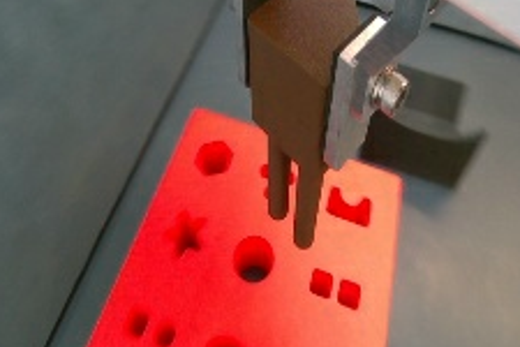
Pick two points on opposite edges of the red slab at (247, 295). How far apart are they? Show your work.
Physical size ≈ 22.6 cm
Edges: (130, 256), (383, 342)
Apparent size = √((383 − 130)² + (342 − 256)²) = 267 px
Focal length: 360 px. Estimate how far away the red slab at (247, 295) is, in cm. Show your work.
Distance from the camera = focal length × physical size / apparent size = 360 × 22.6 / 267 = 30.5 cm
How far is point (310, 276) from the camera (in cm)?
32.0
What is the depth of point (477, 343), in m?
0.349
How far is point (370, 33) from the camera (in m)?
0.109
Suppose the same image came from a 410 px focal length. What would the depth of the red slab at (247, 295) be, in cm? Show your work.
Distance from the camera = focal length × physical size / apparent size = 410 × 22.6 / 267 = 34.7 cm
